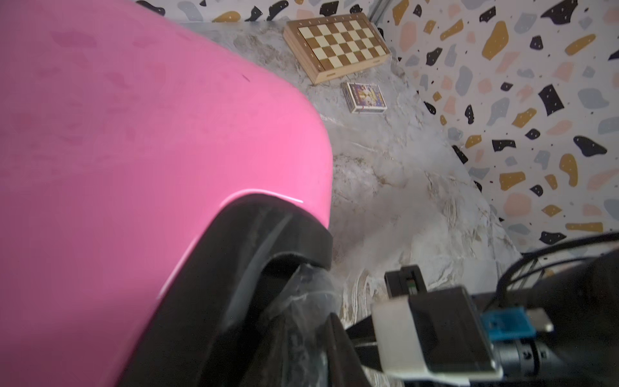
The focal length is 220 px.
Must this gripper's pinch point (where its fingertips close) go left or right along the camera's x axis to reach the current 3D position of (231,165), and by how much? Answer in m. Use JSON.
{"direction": "left", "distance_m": 0.027}

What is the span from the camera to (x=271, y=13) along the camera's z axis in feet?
1.55

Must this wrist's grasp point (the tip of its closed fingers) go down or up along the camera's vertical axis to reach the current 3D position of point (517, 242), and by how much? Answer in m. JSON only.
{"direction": "down", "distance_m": 0.055}

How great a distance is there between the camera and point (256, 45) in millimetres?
418

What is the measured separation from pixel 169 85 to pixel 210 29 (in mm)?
439

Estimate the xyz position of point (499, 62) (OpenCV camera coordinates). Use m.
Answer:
(0.417, -0.278, 0.468)

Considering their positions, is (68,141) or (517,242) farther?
(517,242)

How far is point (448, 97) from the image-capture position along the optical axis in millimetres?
564

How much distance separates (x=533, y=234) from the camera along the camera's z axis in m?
0.54

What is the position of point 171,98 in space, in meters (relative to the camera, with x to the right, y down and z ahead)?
(-0.046, -0.033, 0.075)

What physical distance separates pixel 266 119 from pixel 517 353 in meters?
0.22

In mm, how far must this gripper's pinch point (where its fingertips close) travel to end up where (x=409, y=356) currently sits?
48

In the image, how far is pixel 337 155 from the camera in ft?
1.34

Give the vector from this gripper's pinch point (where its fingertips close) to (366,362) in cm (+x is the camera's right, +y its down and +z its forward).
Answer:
(4.6, 6.7, 7.2)

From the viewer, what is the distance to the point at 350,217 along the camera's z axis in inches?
14.84

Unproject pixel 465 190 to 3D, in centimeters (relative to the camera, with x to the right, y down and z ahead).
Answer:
(38.3, -2.0, 52.1)

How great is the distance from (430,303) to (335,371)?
60mm

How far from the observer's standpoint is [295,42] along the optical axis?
43.2 centimetres

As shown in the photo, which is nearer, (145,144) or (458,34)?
(145,144)

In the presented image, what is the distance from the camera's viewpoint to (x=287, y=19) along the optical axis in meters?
0.50

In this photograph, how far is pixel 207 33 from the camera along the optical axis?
0.39 meters

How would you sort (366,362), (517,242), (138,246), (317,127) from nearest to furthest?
(138,246)
(317,127)
(366,362)
(517,242)

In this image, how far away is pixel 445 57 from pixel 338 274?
1.849 feet

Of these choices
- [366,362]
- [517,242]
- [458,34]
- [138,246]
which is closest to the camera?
[138,246]

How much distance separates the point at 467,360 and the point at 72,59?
0.17m

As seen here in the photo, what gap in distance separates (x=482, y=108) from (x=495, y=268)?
1.139 ft

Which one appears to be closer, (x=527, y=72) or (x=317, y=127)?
(x=317, y=127)
